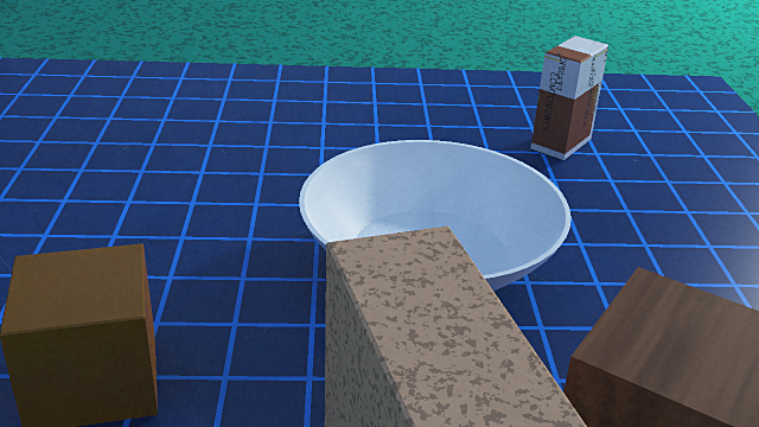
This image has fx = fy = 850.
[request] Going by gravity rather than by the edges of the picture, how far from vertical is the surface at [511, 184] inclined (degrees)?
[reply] 36
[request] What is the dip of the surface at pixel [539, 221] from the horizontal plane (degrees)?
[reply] 50
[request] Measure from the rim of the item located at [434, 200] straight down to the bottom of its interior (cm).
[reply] 2
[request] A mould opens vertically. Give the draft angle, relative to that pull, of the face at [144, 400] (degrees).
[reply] 0
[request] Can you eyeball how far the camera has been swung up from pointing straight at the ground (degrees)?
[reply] 58
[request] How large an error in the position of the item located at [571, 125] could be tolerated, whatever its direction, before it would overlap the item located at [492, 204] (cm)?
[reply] 6
